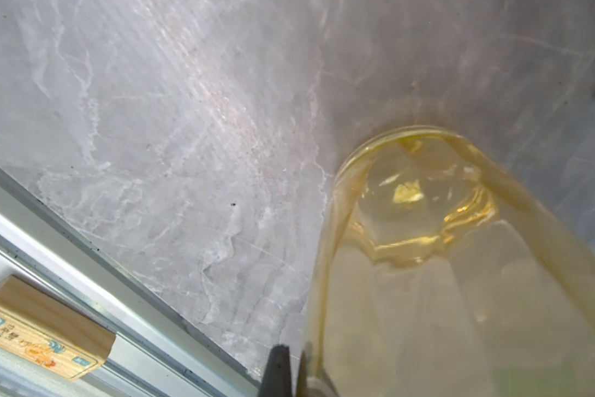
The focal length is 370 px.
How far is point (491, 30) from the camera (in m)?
0.120
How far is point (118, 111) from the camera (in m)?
0.128
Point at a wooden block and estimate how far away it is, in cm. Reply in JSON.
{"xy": [17, 318], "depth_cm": 16.6}
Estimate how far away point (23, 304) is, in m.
0.169
